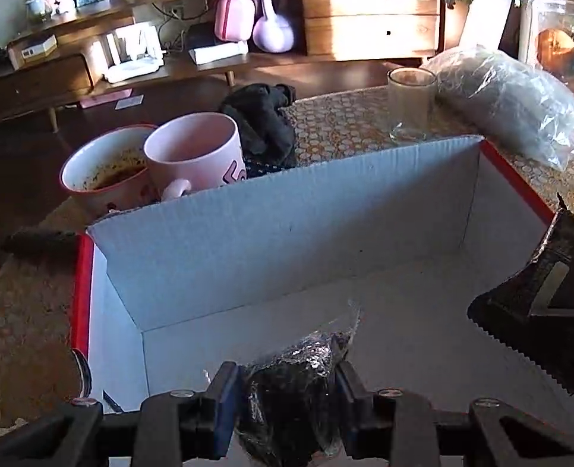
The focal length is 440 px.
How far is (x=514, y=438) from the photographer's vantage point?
76 mm

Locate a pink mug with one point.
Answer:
(195, 155)

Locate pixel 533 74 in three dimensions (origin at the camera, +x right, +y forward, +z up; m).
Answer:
(0.281, 0.433, 0.187)

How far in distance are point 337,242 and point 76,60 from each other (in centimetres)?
163.0

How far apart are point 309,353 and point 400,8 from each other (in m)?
1.591

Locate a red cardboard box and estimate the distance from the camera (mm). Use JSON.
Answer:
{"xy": [290, 250], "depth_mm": 314}

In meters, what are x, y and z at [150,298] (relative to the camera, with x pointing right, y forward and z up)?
(-0.099, 0.308, -0.046)

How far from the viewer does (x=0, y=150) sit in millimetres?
1757

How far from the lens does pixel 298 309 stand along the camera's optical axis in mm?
332

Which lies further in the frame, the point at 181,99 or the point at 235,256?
the point at 181,99

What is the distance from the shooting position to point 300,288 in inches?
13.43

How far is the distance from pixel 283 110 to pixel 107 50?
4.718ft

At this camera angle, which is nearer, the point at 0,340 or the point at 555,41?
the point at 0,340

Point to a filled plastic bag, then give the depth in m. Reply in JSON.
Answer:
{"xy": [510, 102], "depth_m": 0.435}

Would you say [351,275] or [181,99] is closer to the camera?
[351,275]

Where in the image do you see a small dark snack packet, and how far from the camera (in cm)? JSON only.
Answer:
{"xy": [290, 405], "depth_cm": 13.0}

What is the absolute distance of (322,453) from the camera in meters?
0.128

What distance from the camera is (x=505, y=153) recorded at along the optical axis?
46.3 cm

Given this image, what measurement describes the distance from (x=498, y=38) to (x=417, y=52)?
37.0 cm

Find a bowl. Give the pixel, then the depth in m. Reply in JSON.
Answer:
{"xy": [106, 166], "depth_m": 0.462}

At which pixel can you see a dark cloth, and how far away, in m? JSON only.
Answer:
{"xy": [265, 120], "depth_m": 0.472}

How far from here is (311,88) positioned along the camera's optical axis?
5.505ft

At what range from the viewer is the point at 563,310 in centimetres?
12.8
